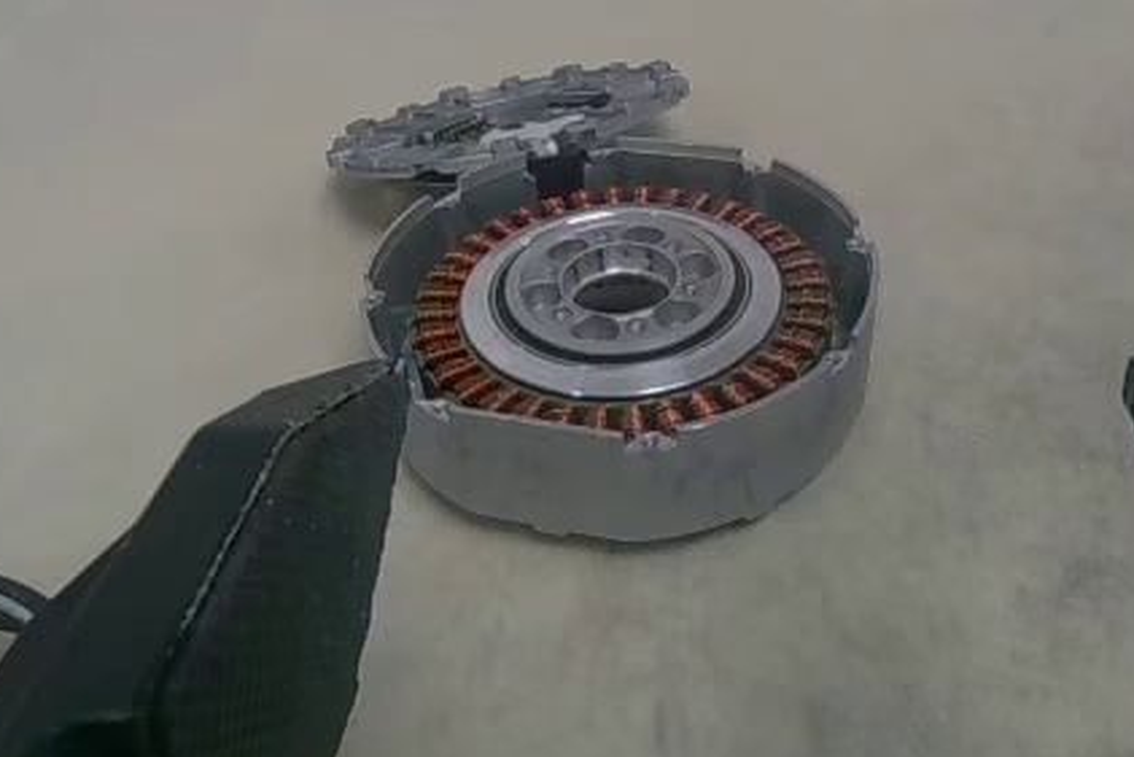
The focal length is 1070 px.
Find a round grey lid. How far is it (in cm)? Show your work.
Location: (569, 109)
Edge pixels: (330, 163), (683, 77)
Size in pixels = sqrt((683 - 330)^2 + (163 - 77)^2) = 363 px
Actual size ≈ 8.8 cm
Distance from the camera = focal length * actual size / size in pixels = 1070 * 8.8 / 363 = 25.9 cm
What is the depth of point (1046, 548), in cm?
17.2
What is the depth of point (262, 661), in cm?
6.7
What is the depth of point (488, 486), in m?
0.173
